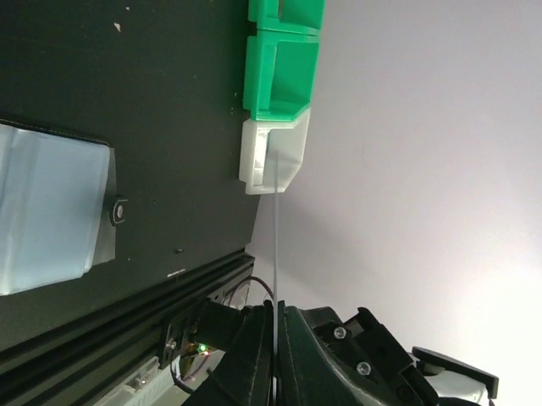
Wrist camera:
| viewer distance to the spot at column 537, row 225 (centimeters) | 67 |
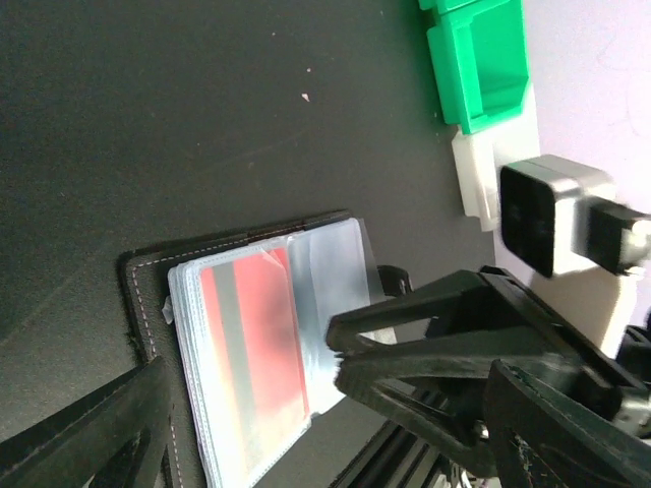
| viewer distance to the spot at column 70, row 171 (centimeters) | 12 |
